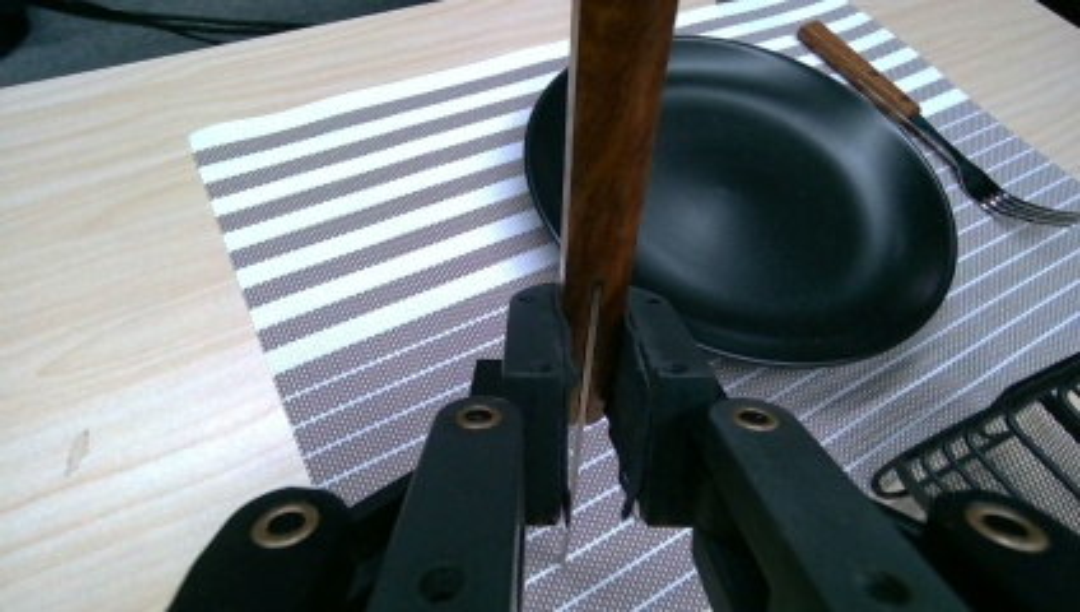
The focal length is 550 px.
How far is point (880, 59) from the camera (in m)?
0.377
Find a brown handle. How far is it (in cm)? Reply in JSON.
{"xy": [818, 39], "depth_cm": 36.8}
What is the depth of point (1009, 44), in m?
0.404
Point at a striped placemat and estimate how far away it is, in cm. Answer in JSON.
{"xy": [383, 233], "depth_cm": 26.0}
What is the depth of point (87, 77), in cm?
29.5
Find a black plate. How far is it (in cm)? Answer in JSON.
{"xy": [795, 240], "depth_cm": 27.4}
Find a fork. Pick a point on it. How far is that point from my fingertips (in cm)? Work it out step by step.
Where the fingertips would meet: at (590, 337), depth ≈ 11.2 cm
Fork: at (994, 200), depth ≈ 31.1 cm
Forward = object depth − fingertip depth = 31.1 − 11.2 = 19.9 cm
Right of the fingertips ≈ 24.9 cm
Down from the fingertips ≈ -6.6 cm
Straight-line distance = √(forward² + right² + down²) = √(19.9² + 24.9² + (-6.6)²) = 32.6 cm
